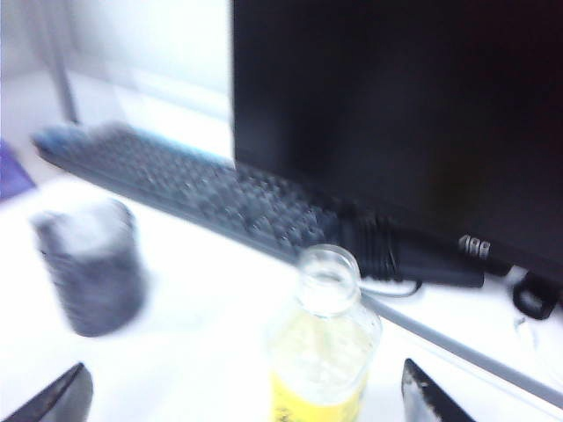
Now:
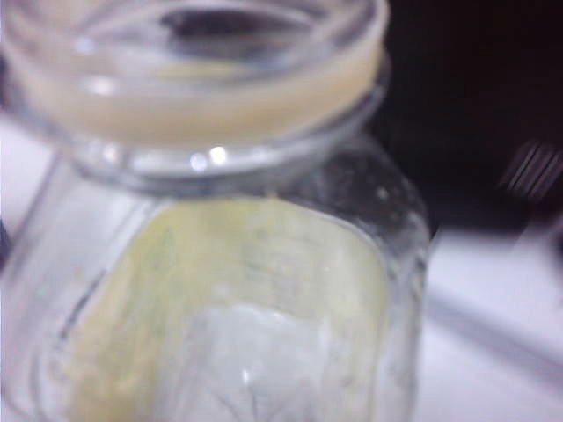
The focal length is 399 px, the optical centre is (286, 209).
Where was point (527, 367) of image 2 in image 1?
[483, 372]
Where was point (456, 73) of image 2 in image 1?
[426, 181]
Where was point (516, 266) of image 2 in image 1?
[484, 305]
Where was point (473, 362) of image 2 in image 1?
[446, 367]
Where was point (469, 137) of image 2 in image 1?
[437, 218]
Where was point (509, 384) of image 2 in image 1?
[470, 382]
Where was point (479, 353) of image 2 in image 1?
[451, 361]
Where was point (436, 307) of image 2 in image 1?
[423, 330]
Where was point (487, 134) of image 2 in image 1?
[448, 217]
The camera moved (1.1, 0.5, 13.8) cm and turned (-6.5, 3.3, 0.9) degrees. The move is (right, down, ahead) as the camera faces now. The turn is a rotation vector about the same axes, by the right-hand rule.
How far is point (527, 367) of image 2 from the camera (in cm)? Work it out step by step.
Match in image 1: (483, 372)
Lens distortion: small
Corrected for the turn = (483, 372) rotated by (6.5, -3.3, -0.9) degrees = (451, 315)
Parallax in x = 451 - 527 = -76 px
Pixels from centre = 451 - 286 = 165 px
Depth = (focal length × move right - pixels from centre × move ahead) / parallax = (399 × 1.1 - 165 × 13.8) / (-76) = (438.9 - 2277) / (-76) = -1838.1 / (-76) = 24.2 cm
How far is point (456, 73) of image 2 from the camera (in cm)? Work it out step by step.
Match in image 1: (426, 181)
Lens distortion: small
Corrected for the turn = (426, 181) rotated by (6.5, -3.3, -0.9) degrees = (402, 134)
Parallax in y = 134 - 73 = 61 px
Pixels from centre = 134 - 209 = -75 px
Depth = (focal length × move down - pixels from centre × move ahead) / parallax = (399 × 0.5 - (-75) × 13.8) / 61 = (199.5 - (-1035)) / 61 = 1234.5 / 61 = 20.2 cm
